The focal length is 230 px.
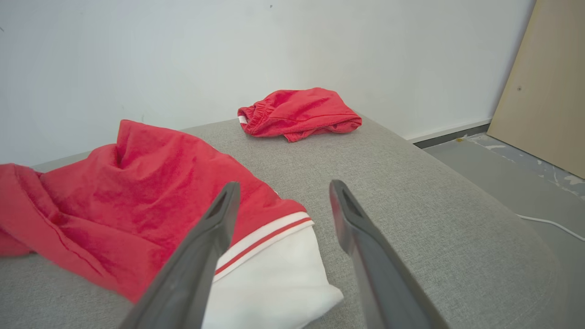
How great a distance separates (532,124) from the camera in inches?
34.62

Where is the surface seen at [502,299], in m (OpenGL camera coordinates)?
(0.162, -0.091, -0.164)

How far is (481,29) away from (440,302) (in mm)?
1020

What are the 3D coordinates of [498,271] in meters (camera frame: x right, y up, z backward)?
(0.174, -0.077, -0.182)

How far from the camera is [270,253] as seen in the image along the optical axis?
18.7 centimetres

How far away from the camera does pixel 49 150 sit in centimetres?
55.9

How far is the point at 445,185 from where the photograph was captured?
0.271 m

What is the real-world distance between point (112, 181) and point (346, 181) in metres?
0.256

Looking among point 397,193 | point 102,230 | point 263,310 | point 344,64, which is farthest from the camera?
point 344,64

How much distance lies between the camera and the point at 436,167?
30.1 cm

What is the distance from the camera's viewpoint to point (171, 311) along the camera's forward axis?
0.185 ft

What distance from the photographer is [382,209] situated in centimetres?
24.1

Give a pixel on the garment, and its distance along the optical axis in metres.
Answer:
[137, 192], 0.224 metres

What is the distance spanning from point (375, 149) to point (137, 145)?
0.314m

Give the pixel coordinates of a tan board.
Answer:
[544, 86]

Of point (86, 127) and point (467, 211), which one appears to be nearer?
point (467, 211)

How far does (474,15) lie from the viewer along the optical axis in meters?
0.719

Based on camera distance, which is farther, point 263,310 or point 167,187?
point 167,187

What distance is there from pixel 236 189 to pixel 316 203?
152 millimetres
